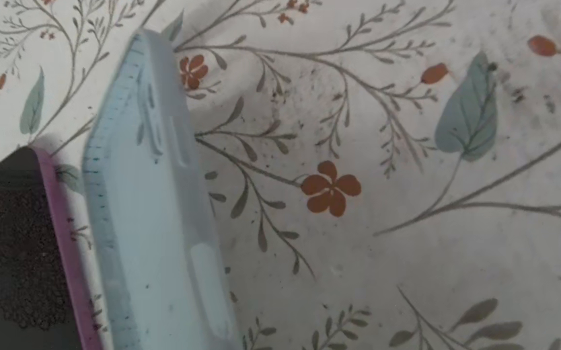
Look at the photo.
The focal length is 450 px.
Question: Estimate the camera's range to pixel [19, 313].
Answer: ~7.2 inches

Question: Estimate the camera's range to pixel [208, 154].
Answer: ~6.9 inches

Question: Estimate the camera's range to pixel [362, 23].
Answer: ~6.5 inches

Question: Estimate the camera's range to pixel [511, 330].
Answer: ~5.2 inches

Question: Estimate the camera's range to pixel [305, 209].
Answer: ~6.2 inches

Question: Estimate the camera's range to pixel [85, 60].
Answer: ~8.2 inches

